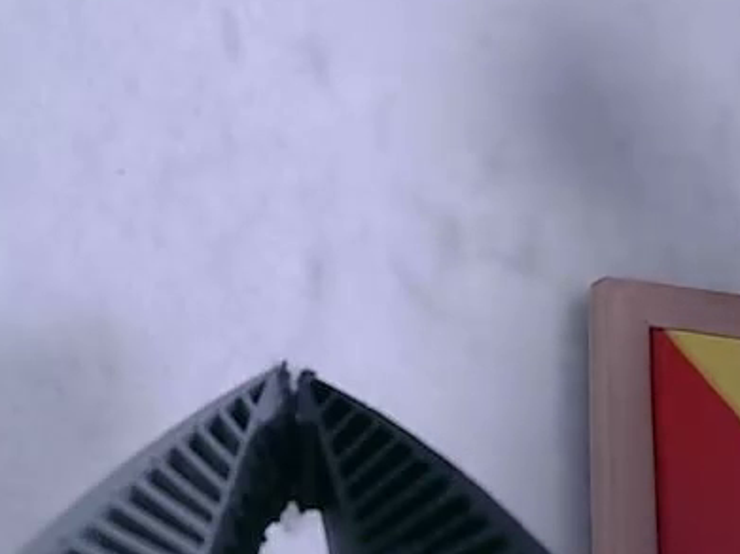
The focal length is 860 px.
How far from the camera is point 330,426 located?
0.119 meters

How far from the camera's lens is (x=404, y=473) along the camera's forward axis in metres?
0.107

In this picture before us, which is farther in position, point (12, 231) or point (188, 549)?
point (12, 231)

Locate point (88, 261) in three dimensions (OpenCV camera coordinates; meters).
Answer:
(-0.050, -0.003, 0.151)

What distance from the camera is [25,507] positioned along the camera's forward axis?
14.0cm

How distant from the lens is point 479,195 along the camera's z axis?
0.173 m

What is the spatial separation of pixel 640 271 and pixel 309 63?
0.259 ft

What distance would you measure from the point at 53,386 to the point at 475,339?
0.252 feet

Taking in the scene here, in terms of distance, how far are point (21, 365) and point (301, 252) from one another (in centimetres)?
5.3

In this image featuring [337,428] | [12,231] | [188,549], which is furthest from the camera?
[12,231]

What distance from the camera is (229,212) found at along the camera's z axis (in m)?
0.159

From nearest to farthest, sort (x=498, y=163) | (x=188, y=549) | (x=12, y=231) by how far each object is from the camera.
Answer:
(x=188, y=549)
(x=12, y=231)
(x=498, y=163)

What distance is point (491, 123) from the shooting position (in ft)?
0.581

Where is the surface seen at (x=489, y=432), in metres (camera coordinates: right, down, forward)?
(0.022, 0.029, 0.162)

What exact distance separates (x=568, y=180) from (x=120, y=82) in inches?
3.61

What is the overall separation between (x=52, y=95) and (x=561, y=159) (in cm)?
10.1

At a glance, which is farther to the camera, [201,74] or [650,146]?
[650,146]

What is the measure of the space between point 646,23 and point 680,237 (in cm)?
4.9

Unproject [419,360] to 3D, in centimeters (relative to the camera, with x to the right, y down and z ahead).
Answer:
(0.9, 1.5, 16.2)

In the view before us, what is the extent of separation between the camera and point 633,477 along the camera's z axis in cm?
16.1

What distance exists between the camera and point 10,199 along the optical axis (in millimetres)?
150

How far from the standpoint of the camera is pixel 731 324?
6.81 inches

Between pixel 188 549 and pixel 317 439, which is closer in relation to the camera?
pixel 188 549
